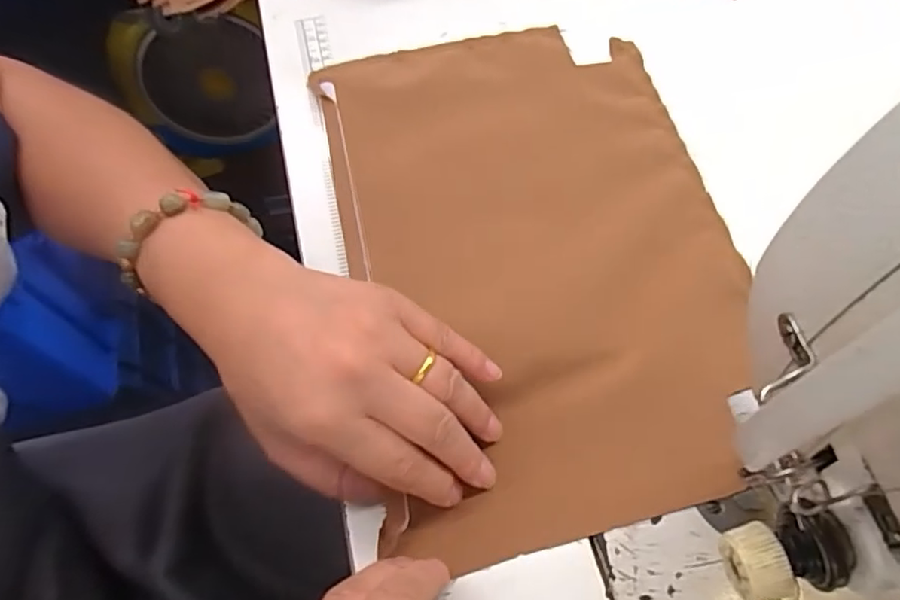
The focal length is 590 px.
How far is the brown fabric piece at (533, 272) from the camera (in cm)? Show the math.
Opposite edges: (505, 32), (585, 540)
Real size ≈ 31.1 cm
Size in the image = √((585 - 505)² + (540 - 32)²) = 514 px
Depth = focal length × real size / size in the image = 590 × 31.1 / 514 = 35.7 cm
